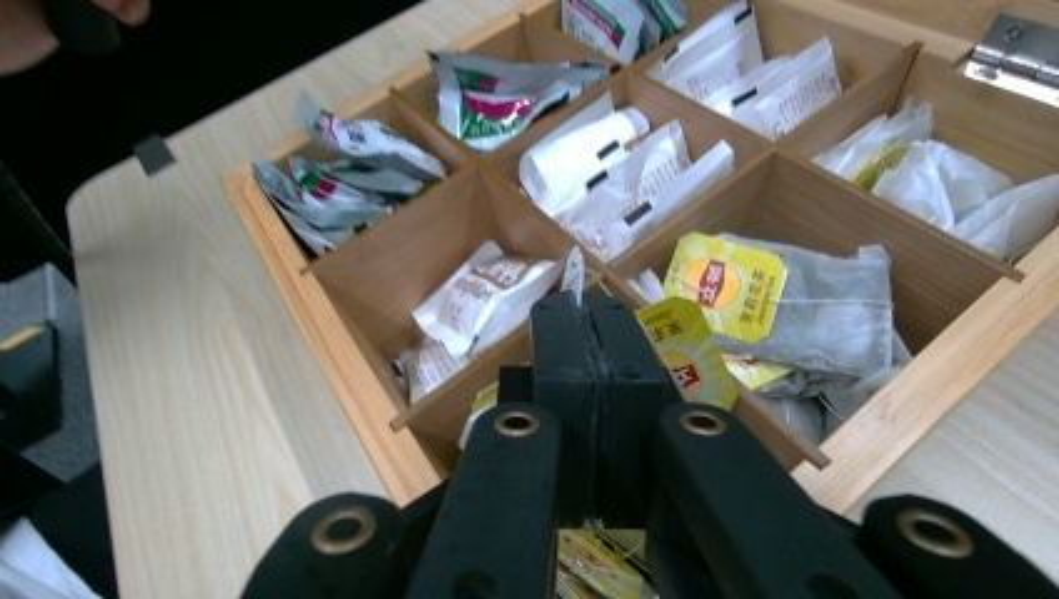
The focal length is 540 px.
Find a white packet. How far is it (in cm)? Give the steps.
Location: (475, 308)
Endpoints: (442, 342), (525, 259)
Size in pixels = sqrt((525 - 442)**2 + (342 - 259)**2) = 117 px
Physical size ~ 4.1 cm
Depth = focal length * physical size / size in pixels = 540 * 4.1 / 117 = 18.9 cm
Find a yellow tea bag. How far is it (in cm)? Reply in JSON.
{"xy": [670, 318], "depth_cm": 11.5}
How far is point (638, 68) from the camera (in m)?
0.21
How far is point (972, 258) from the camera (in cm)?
13.5
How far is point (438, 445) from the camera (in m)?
0.15
